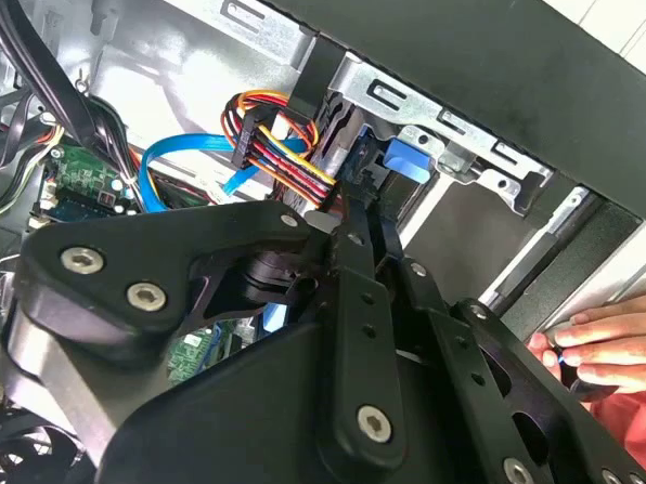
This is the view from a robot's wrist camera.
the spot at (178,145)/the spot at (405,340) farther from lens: The spot at (178,145)
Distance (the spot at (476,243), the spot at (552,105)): 9.9 cm
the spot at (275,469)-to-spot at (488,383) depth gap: 2.5 cm
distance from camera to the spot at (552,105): 12.9 cm
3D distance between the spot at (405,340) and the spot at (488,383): 2.6 cm
